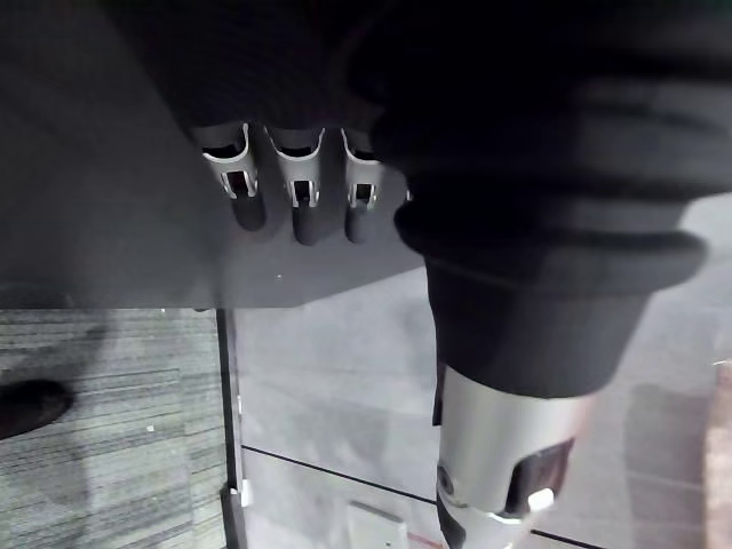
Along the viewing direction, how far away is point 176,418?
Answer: about 628 millimetres
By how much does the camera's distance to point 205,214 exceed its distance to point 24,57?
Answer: about 113 millimetres
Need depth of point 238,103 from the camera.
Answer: about 63 millimetres
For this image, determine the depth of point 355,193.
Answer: about 140 millimetres
